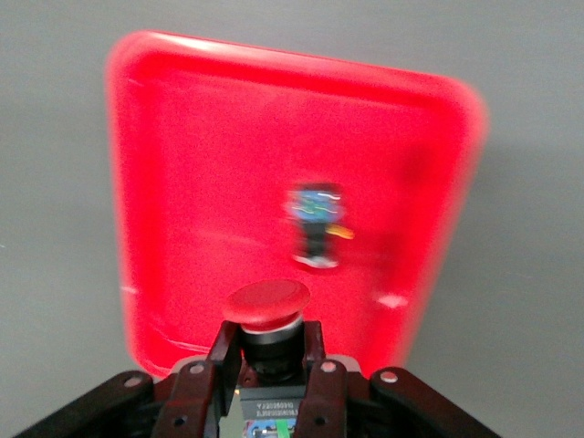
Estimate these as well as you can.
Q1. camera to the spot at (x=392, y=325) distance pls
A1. 34 cm.

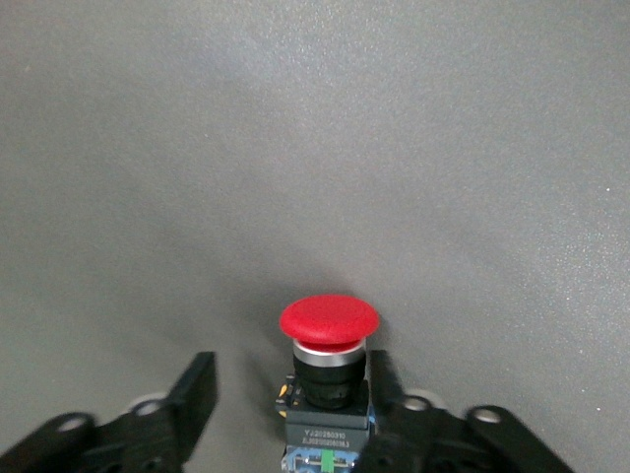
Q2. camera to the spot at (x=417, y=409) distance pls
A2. 11 cm.

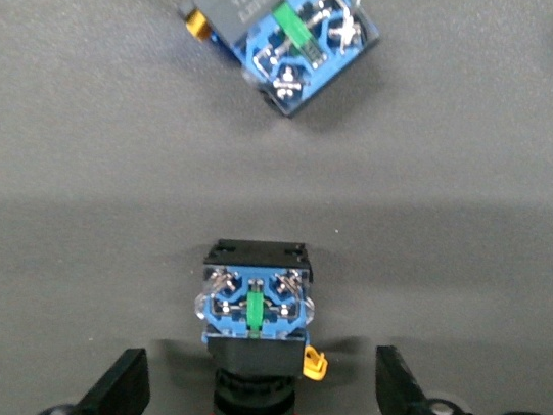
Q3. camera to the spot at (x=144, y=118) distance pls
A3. 14 cm.

